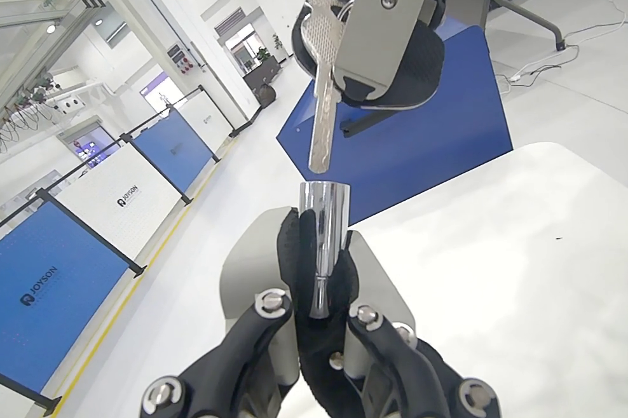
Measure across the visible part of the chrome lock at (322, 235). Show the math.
Real span ≈ 5.0 cm
Edge pixels: (318, 318), (325, 181)
Apparent span = √((325 - 318)² + (318 - 181)²) = 137 px
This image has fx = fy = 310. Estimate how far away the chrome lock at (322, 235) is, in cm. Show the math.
Depth = focal length × real span / apparent span = 310 × 5.0 / 137 = 11.3 cm
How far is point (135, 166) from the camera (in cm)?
374.8
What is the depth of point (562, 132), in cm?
137.5
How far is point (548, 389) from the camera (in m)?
0.27
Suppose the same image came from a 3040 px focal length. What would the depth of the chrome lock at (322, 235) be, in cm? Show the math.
Depth = focal length × real span / apparent span = 3040 × 5.0 / 137 = 110.9 cm
